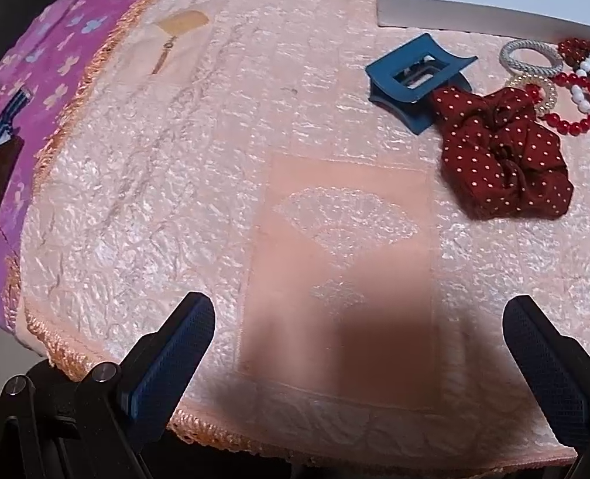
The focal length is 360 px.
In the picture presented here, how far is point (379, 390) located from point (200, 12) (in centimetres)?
39.0

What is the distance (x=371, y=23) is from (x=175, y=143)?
0.193m

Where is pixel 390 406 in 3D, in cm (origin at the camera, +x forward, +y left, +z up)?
(15.2, -4.1, -7.9)

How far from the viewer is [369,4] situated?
281mm

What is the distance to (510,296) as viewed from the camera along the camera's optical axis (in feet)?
0.520

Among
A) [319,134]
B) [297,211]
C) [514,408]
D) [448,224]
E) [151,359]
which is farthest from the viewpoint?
[319,134]

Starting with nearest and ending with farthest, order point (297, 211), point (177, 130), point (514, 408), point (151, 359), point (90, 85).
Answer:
1. point (151, 359)
2. point (514, 408)
3. point (297, 211)
4. point (177, 130)
5. point (90, 85)

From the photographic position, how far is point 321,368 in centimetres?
16.5

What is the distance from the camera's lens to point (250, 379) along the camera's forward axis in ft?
0.555

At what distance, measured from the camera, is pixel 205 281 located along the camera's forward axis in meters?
0.195

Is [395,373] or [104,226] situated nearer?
[395,373]

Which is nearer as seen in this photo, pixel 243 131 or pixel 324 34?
pixel 243 131

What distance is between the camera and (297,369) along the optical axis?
0.549ft

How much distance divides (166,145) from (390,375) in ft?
0.685

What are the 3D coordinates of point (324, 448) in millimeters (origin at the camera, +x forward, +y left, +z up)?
(150, -10, -99)

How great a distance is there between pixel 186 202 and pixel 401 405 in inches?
6.57

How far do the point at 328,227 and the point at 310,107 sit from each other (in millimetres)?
93

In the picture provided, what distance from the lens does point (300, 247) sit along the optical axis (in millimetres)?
194

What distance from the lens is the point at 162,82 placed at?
0.933 feet

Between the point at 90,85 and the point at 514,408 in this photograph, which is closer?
the point at 514,408

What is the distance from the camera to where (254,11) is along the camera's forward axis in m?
0.307

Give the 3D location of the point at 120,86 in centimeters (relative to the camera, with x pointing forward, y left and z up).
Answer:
(30.0, 17.6, 14.1)

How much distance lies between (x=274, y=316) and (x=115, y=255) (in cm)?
11.4
